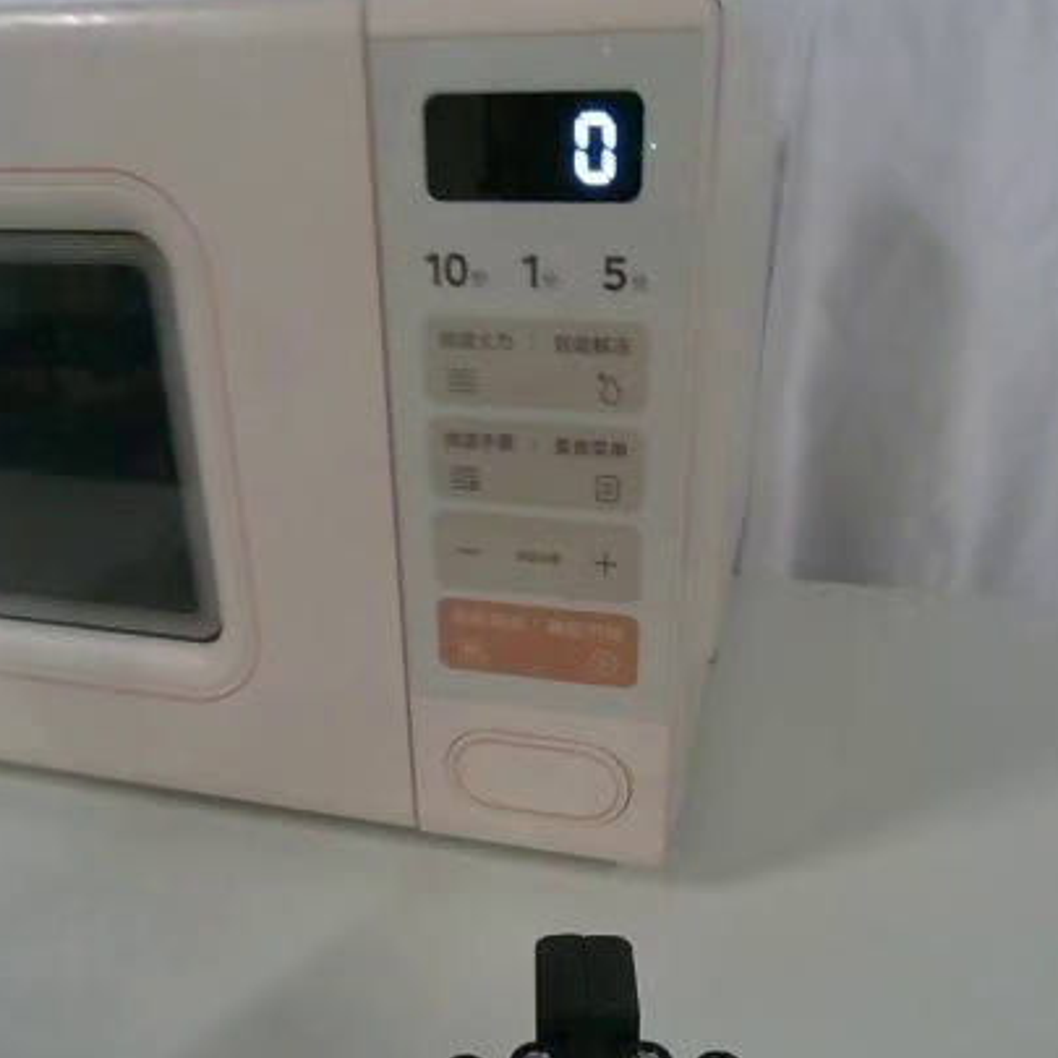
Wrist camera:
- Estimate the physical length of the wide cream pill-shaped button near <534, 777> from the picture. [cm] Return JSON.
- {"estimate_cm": 5.7}
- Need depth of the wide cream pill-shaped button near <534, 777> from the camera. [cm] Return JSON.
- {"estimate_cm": 31.5}
